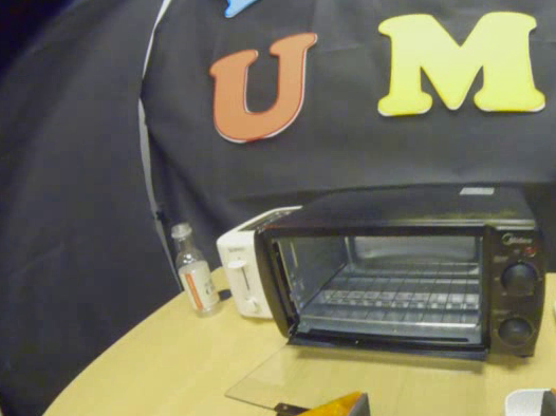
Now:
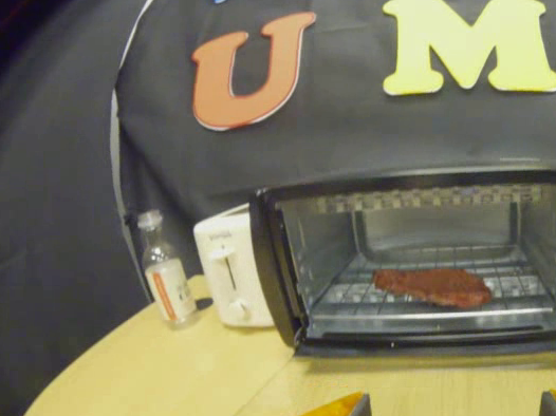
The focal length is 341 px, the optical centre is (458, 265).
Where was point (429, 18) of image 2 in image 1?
[421, 38]
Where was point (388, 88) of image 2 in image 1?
[382, 109]
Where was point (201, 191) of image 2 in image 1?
[224, 195]
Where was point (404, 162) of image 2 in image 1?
[397, 177]
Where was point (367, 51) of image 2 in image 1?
[364, 71]
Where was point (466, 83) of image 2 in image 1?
[453, 105]
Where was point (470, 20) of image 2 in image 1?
[460, 39]
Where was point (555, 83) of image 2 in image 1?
[539, 103]
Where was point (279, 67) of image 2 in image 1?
[287, 86]
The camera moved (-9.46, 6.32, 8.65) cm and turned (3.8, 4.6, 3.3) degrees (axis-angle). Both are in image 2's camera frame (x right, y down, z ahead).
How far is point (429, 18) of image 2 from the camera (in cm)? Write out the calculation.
Same point in image 1: (421, 38)
Lens distortion: too large to triangulate
Depth ≈ 50.7 cm
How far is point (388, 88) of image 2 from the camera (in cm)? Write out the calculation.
Same point in image 1: (382, 109)
Lens distortion: too large to triangulate
Depth ≈ 55.3 cm
